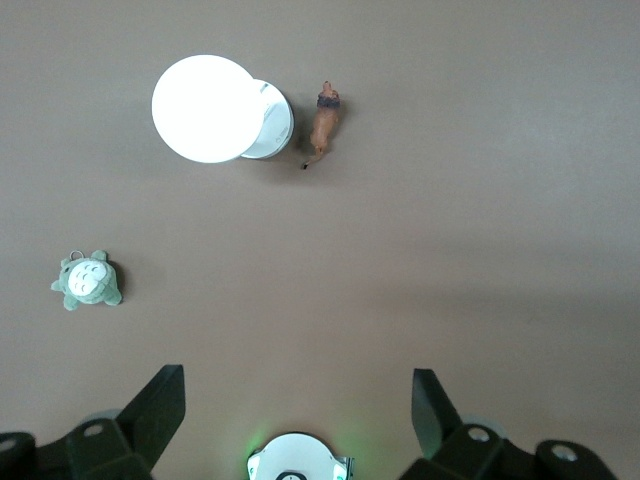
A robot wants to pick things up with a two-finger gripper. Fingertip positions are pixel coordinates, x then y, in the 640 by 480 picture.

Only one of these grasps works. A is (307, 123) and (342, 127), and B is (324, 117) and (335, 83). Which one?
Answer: A

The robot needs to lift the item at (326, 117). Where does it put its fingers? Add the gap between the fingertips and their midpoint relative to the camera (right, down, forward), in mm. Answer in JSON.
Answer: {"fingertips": [[308, 120], [341, 128]], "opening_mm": 51, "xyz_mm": [3, -181, 584]}

